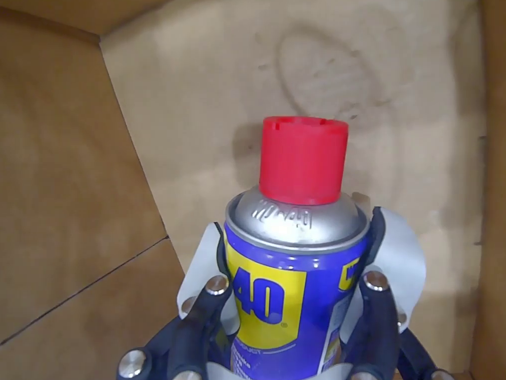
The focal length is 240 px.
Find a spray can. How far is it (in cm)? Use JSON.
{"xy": [296, 234], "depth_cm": 8.5}
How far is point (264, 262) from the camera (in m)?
0.09
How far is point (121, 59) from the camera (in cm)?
14.6
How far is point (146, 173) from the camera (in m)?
0.17
